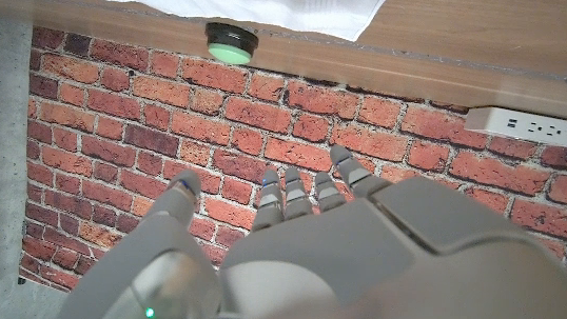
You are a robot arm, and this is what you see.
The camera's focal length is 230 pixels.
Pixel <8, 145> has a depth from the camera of 716 mm.
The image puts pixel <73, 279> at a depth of 777 mm.
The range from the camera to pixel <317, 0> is 221 mm.
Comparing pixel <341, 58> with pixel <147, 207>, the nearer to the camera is pixel <341, 58>.
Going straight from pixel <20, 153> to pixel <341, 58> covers 1117 mm.
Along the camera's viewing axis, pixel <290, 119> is 620 mm out.
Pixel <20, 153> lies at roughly 755 mm from the camera.
